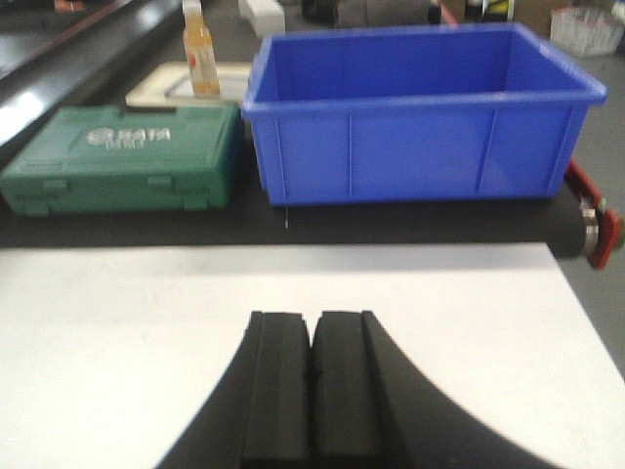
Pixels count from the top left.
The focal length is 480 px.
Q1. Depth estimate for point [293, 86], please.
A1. about 95.2 cm

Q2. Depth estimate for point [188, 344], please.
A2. about 58.7 cm

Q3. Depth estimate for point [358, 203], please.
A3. about 75.1 cm

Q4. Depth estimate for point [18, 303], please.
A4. about 66.0 cm

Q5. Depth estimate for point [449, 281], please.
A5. about 64.9 cm

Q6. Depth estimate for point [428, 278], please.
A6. about 65.5 cm

